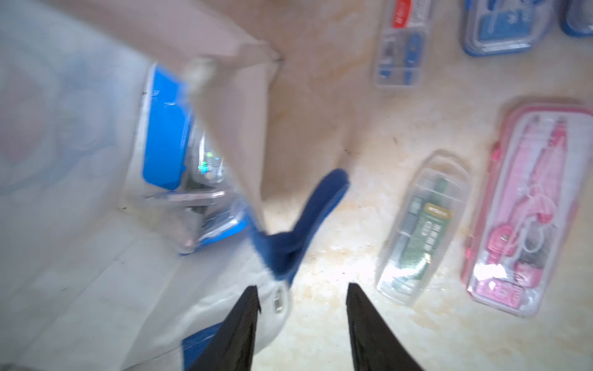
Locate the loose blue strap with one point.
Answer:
(304, 222)

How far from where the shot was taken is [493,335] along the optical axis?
0.623 ft

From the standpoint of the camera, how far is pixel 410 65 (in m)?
0.20

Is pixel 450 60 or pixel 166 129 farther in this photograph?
pixel 166 129

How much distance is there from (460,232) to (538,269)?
5.4 centimetres

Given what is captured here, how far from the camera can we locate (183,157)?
276 millimetres

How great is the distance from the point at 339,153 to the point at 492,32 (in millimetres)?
151

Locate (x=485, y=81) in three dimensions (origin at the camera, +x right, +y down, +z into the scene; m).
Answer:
(0.161, -0.081, 0.177)

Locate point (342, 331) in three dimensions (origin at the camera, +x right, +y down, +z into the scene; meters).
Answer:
(0.055, 0.169, 0.255)

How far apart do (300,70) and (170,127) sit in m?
0.18

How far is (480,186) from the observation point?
183 millimetres

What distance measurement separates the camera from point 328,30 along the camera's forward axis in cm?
23.1

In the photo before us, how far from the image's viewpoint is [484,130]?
0.18 meters

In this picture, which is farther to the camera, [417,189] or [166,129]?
[166,129]

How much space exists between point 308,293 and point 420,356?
13.1 centimetres

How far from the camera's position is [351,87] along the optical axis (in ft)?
0.74

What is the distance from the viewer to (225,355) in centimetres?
6.1

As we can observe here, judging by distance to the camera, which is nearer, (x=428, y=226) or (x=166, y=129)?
(x=428, y=226)
